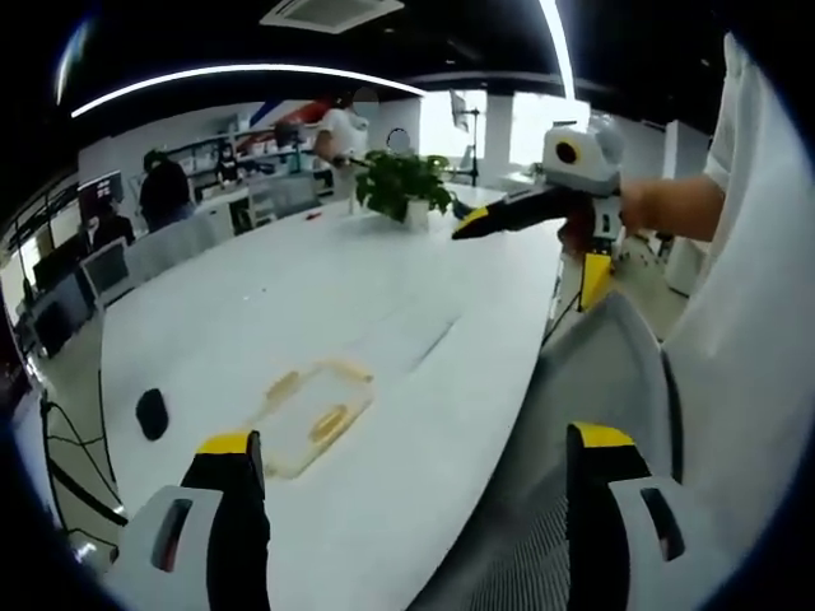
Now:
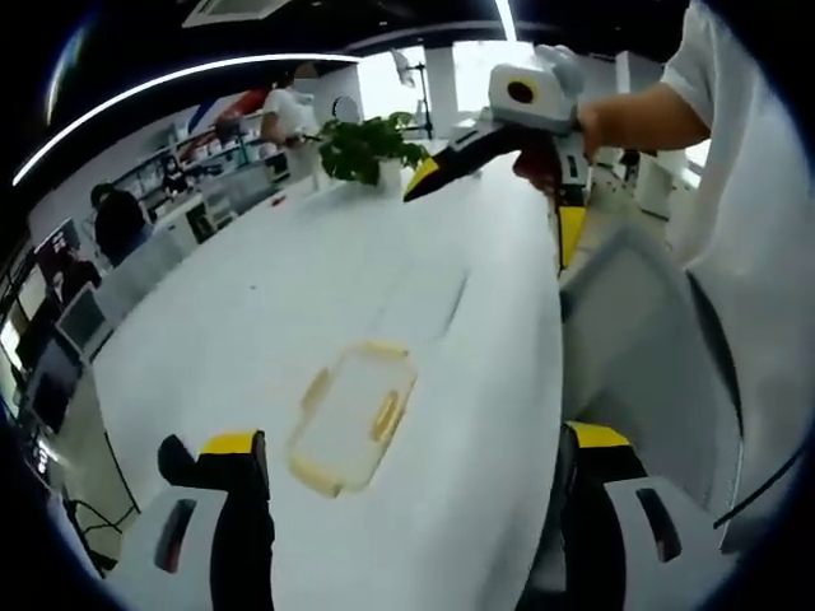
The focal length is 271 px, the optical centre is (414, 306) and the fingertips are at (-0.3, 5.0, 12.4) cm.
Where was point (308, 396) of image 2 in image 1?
[273, 390]
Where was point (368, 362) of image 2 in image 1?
[337, 378]
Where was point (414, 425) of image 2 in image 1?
[355, 441]
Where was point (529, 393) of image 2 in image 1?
[472, 442]
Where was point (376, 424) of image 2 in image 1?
[317, 427]
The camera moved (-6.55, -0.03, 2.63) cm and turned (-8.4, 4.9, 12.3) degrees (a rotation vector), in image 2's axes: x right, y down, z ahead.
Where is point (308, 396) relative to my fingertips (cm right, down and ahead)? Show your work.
In image 1: (273, 390)
Lens distortion: too large to triangulate
Depth ≈ 30.7 cm
Right of the camera ≈ -13.2 cm
Down from the camera ≈ 11.2 cm
From the fingertips = (right, down, depth) - fingertips = (-13.2, 11.2, 30.7) - (-0.3, 5.0, 12.4) = (-12.9, 6.2, 18.3) cm
Is that point where the fingertips would close? no
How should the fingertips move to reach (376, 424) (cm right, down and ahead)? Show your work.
In image 1: (317, 427)
Lens distortion: too large to triangulate
Depth ≈ 25.6 cm
Right of the camera ≈ -3.9 cm
Down from the camera ≈ 12.0 cm
From the fingertips = (right, down, depth) - fingertips = (-3.9, 12.0, 25.6) - (-0.3, 5.0, 12.4) = (-3.6, 7.0, 13.2) cm
Is that point where the fingertips would close? no
